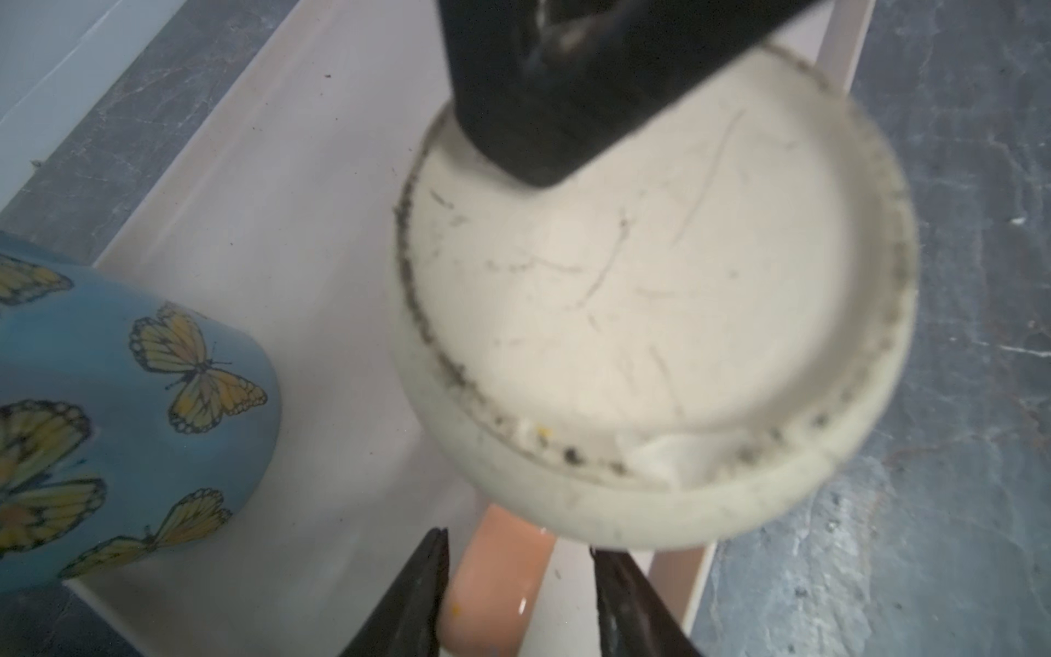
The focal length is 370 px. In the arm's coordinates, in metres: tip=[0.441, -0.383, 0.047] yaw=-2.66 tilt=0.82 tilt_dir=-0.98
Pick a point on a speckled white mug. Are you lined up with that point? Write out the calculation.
Speckled white mug: pixel (651, 332)
Where the gripper would land if lowered vertically: (519, 547)
Offset right in the picture ≈ 0.025 m
Offset up in the picture ≈ 0.035 m
Picture right, in the arm's axes = (cos(yaw), sin(yaw)) = (cos(-2.66), sin(-2.66)) = (-0.886, -0.463)
Picture up, in the arm's axes = (-sin(yaw), cos(yaw)) = (0.463, -0.886)
Move = offset right × picture right + offset up × picture up = 0.025 × (-0.886, -0.463) + 0.035 × (0.463, -0.886) = (-0.006, -0.043) m
Goal = tip + move = (0.441, -0.383) + (-0.006, -0.043) = (0.435, -0.426) m
Length of the move = √((-0.006)² + (-0.043)²) = 0.043 m
Lined up (within 0.02 m)? 0.043 ≥ 0.02, so no
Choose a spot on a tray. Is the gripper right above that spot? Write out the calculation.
Tray: pixel (257, 236)
Where the gripper would land if lowered vertically: (519, 547)
Offset right in the picture ≈ -0.127 m
Offset up in the picture ≈ 0.117 m
Picture right, in the arm's axes = (cos(yaw), sin(yaw)) = (cos(-2.66), sin(-2.66)) = (-0.886, -0.463)
Picture up, in the arm's axes = (-sin(yaw), cos(yaw)) = (0.463, -0.886)
Move = offset right × picture right + offset up × picture up = -0.127 × (-0.886, -0.463) + 0.117 × (0.463, -0.886) = (0.167, -0.045) m
Goal = tip + move = (0.441, -0.383) + (0.167, -0.045) = (0.608, -0.428) m
Length of the move = √(0.167² + (-0.045)²) = 0.173 m
Lined up (within 0.02 m)? 0.173 ≥ 0.02, so no
